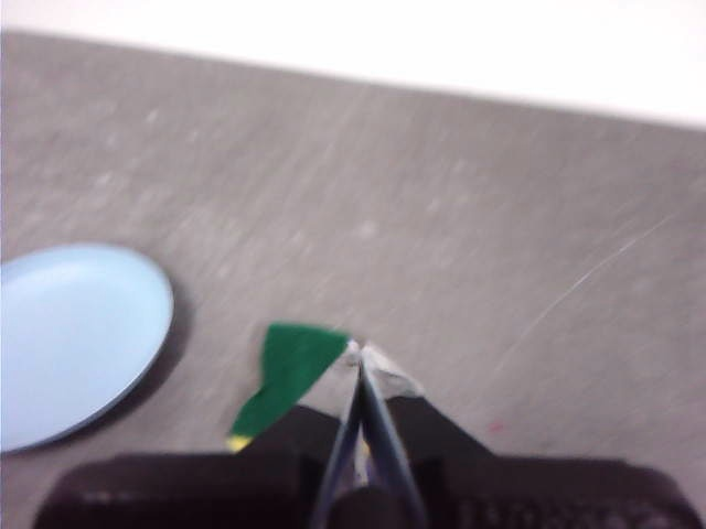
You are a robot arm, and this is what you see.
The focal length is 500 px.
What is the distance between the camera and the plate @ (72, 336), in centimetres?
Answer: 42.6
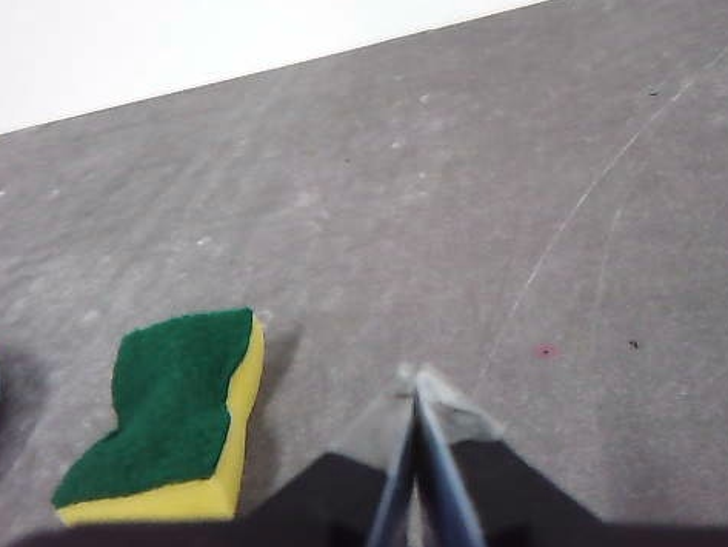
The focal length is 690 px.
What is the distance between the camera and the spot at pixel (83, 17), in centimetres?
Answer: 81.1
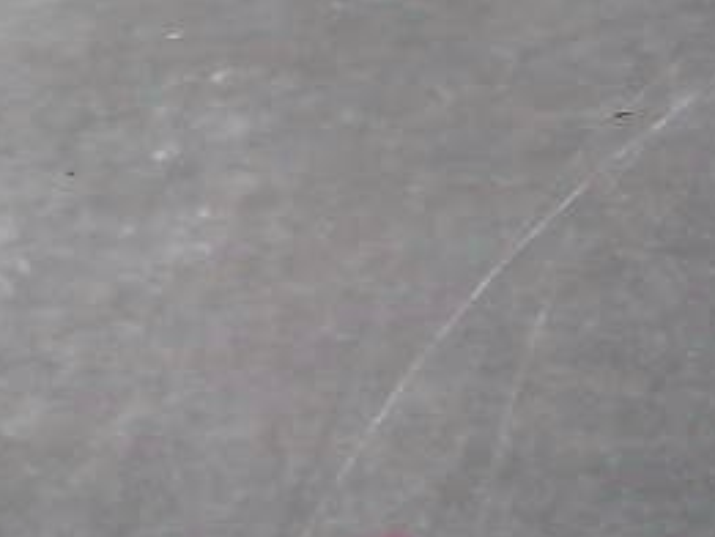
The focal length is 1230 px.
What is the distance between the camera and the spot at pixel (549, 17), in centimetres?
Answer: 61.9
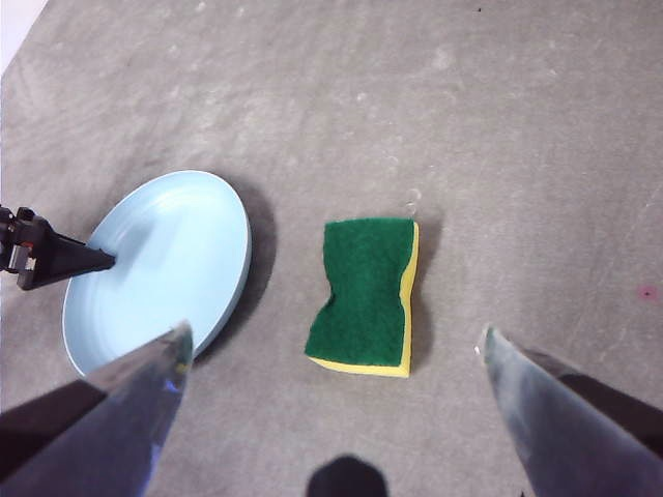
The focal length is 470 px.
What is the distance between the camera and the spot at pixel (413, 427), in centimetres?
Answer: 29.1
